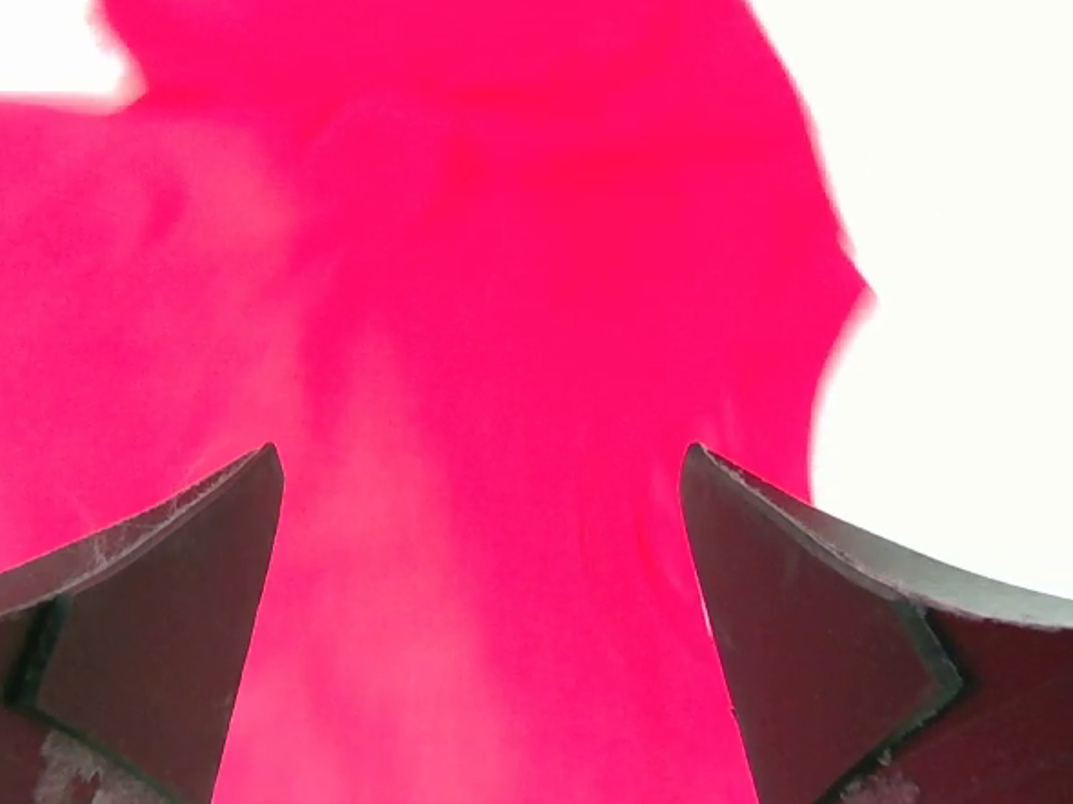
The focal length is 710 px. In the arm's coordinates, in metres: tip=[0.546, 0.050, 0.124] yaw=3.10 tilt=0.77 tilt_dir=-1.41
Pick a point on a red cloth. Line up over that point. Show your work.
Red cloth: pixel (457, 217)
Spot straight below the gripper: (541, 389)
Offset right in the image ≈ -0.030 m
Offset up in the image ≈ 0.063 m
Image right, in the arm's axes = (cos(yaw), sin(yaw)) = (cos(3.10), sin(3.10)) = (-0.999, 0.042)
Image up, in the arm's axes = (-sin(yaw), cos(yaw)) = (-0.042, -0.999)
Move = offset right * image right + offset up * image up = -0.030 * (-0.999, 0.042) + 0.063 * (-0.042, -0.999) = (0.027, -0.064) m
Target = tip + move = (0.546, 0.050) + (0.027, -0.064) = (0.573, -0.014) m
Distance to move = sqrt(0.027^2 + (-0.064)^2) = 0.069 m
Lined up before moving (within 0.02 m)? 0.069 >= 0.02, so no
